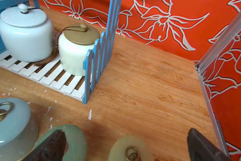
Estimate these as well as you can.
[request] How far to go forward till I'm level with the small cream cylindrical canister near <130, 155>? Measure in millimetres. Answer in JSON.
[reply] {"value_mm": 66}
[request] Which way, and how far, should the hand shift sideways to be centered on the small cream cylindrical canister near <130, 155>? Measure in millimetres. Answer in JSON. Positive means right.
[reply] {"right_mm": 7}
